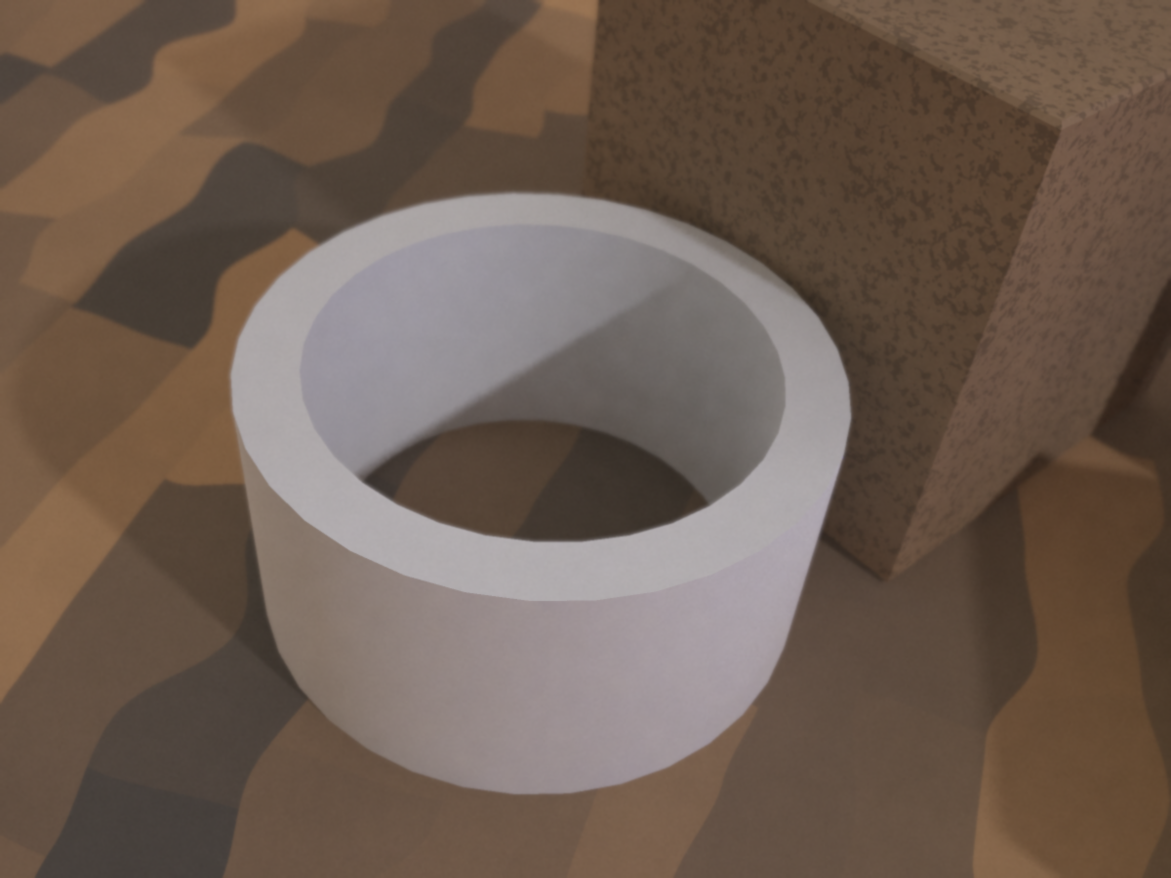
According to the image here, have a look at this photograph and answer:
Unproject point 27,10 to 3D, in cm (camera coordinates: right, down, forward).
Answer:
(-16.8, -12.9, 36.6)

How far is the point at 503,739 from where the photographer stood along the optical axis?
0.591 feet

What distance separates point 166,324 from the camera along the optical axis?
10.46 inches

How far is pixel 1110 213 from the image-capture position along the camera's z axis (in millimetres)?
192

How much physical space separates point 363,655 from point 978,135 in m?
0.115

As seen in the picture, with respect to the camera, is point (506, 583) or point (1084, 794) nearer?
point (506, 583)

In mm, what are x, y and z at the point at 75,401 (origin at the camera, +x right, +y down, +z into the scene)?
(-103, -8, 246)

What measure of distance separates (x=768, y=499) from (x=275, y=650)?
89 mm

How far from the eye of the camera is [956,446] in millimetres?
208

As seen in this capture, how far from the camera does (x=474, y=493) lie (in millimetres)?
236

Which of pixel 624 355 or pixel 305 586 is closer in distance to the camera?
pixel 305 586

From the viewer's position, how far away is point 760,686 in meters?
0.205

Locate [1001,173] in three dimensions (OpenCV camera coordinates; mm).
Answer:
(59, -37, 171)

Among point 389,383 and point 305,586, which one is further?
point 389,383

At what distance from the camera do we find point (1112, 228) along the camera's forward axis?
0.197 metres

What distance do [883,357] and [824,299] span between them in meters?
0.015

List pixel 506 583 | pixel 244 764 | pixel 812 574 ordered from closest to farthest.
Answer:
pixel 506 583
pixel 244 764
pixel 812 574

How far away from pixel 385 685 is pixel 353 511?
2.9 centimetres

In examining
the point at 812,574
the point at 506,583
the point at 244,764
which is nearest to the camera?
the point at 506,583

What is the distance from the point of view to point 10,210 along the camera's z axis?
0.957ft

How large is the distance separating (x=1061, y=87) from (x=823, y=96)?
0.036 metres

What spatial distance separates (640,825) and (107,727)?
0.086m

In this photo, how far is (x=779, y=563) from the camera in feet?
0.573
